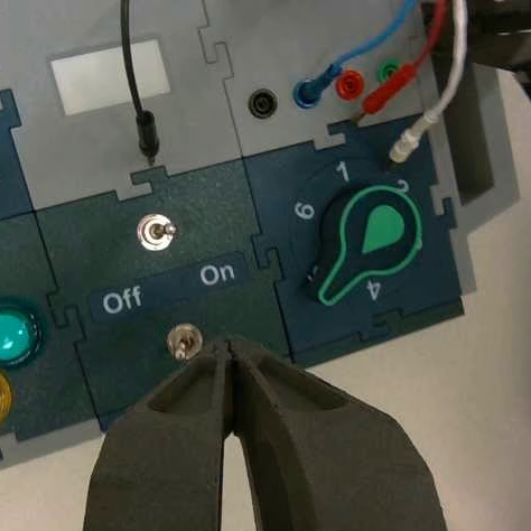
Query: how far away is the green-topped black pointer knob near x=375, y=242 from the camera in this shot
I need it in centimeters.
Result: 22.6 centimeters
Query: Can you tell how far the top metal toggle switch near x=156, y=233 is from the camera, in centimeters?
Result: 22.8 centimeters
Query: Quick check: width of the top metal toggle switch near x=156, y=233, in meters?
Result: 0.018 meters
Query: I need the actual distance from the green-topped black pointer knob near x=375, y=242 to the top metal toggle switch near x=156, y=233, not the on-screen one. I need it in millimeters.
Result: 103 millimeters
